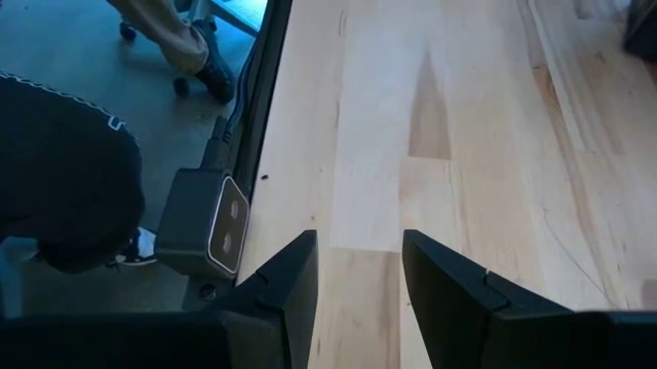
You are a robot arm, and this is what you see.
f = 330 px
farther one between the spot at pixel x=584, y=121 and the spot at pixel x=418, y=305 ... the spot at pixel x=584, y=121
the spot at pixel x=323, y=161 to the spot at pixel x=584, y=121 dist ... 21 centimetres
farthest of the spot at pixel x=384, y=125 and the spot at pixel x=312, y=291 ... the spot at pixel x=384, y=125
the spot at pixel x=24, y=39 distance from lens ... 139 centimetres
the spot at pixel x=412, y=199 camera range ... 22 centimetres
the spot at pixel x=323, y=161 camera distance ... 23 centimetres
